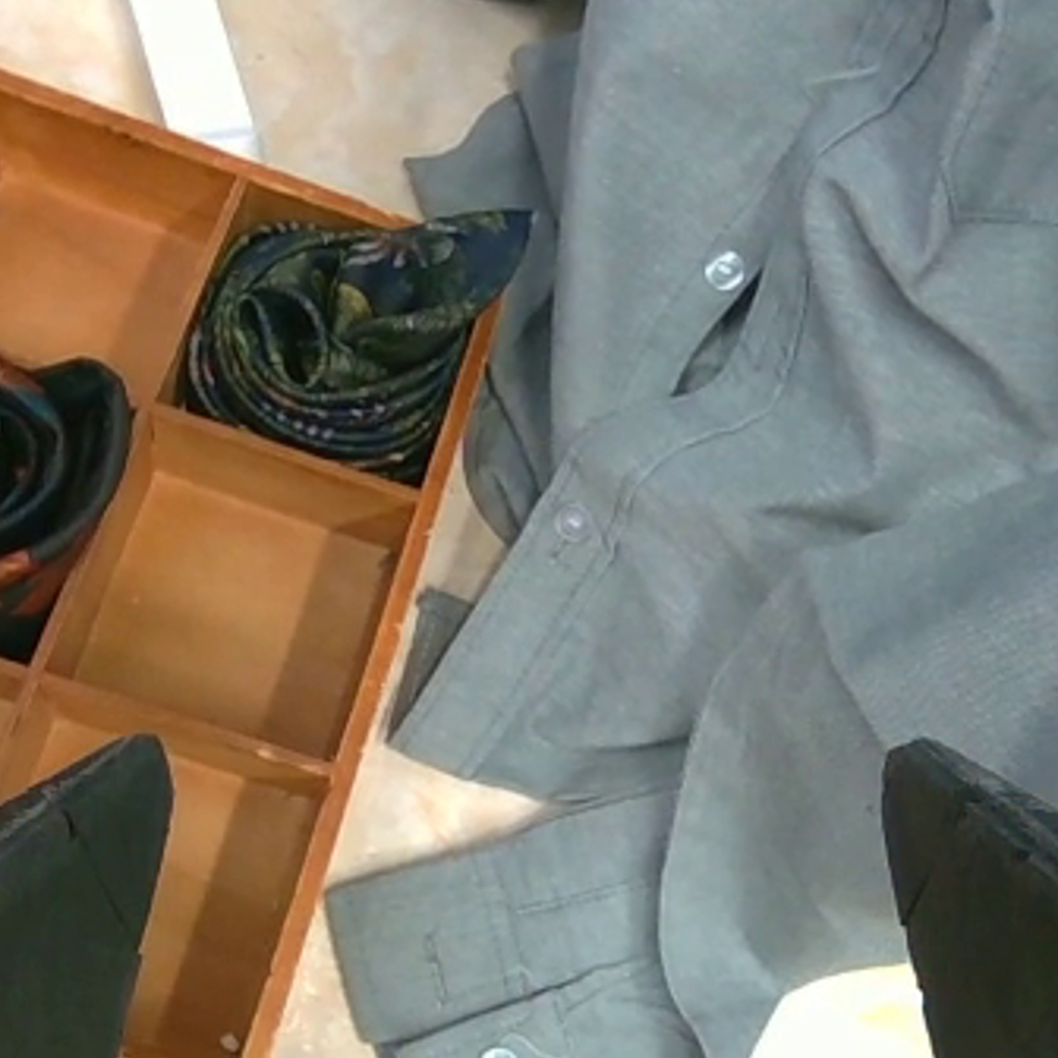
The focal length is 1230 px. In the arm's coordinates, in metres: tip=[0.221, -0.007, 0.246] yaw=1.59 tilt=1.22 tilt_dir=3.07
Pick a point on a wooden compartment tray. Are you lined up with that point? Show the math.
Wooden compartment tray: at (322, 858)
Where the gripper would land, going straight down: (358, 936)
Error right in the image: about -0.014 m
Error up in the image: about 0.017 m
Image right, in the arm's axes = (cos(yaw), sin(yaw)) = (cos(1.59), sin(1.59)) = (-0.019, 1.000)
Image up, in the arm's axes = (-sin(yaw), cos(yaw)) = (-1.000, -0.019)
Move = error right * image right + error up * image up = -0.014 * (-0.019, 1.000) + 0.017 * (-1.000, -0.019) = (-0.017, -0.014) m
Target = tip + move = (0.221, -0.007) + (-0.017, -0.014) = (0.204, -0.021) m
Length of the move = sqrt((-0.017)^2 + (-0.014)^2) = 0.022 m
Lined up (within 0.02 m)? 0.022 >= 0.02, so no
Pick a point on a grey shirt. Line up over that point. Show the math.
Grey shirt: at (1009, 329)
Where the gripper would land, going straight down: (358, 936)
Error right in the image: about 0.142 m
Error up in the image: about 0.135 m
Image right, in the arm's axes = (cos(yaw), sin(yaw)) = (cos(1.59), sin(1.59)) = (-0.019, 1.000)
Image up, in the arm's axes = (-sin(yaw), cos(yaw)) = (-1.000, -0.019)
Move = error right * image right + error up * image up = 0.142 * (-0.019, 1.000) + 0.135 * (-1.000, -0.019) = (-0.138, 0.139) m
Target = tip + move = (0.221, -0.007) + (-0.138, 0.139) = (0.083, 0.132) m
Length of the move = sqrt((-0.138)^2 + 0.139^2) = 0.196 m
Lined up before moving (within 0.02 m)? 0.196 >= 0.02, so no
